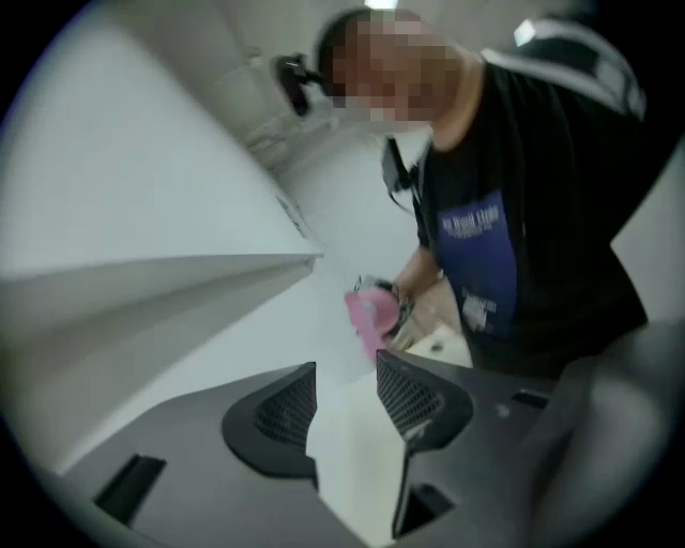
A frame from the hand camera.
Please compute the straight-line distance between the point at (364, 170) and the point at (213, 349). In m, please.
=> 2.752m.
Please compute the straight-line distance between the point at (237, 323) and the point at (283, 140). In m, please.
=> 2.430m.
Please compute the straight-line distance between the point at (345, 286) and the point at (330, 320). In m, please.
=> 1.202m.
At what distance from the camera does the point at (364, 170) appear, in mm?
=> 2298mm.
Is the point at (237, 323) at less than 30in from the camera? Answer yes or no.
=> Yes.
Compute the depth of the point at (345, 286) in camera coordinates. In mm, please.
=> 2393mm.
